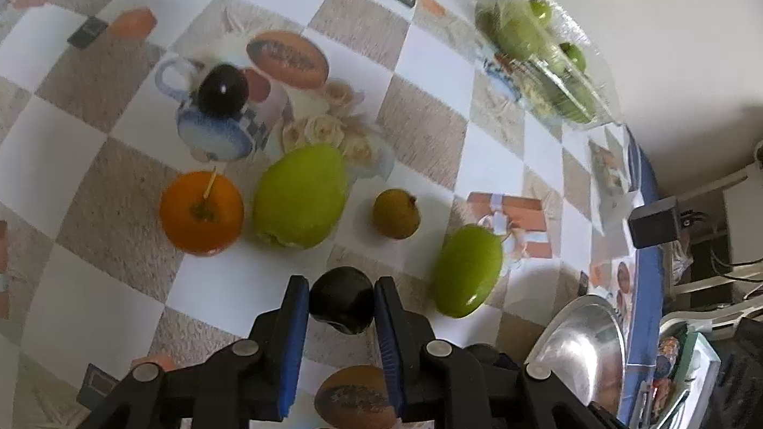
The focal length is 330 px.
<question>Using the dark fruit @ 341,294 as the anchor, say whether the small orange @ 201,216 is right or left of it in the image.</question>
<answer>left</answer>
<question>Hey, can you tell me if the small brown fruit @ 395,213 is narrower than 1.1 cm?</question>
<answer>No.</answer>
<question>The small orange @ 201,216 is the destination. Which way should the small brown fruit @ 395,213 be pushed: left or right?</question>
<answer>left</answer>
<question>Which direction on screen, down or up, brings the dark fruit @ 341,294 to the small orange @ 201,216?</question>
<answer>up</answer>
<question>To be placed on the dark fruit @ 341,294, does the small brown fruit @ 395,213 have to go down or up in the frame?</question>
<answer>down</answer>
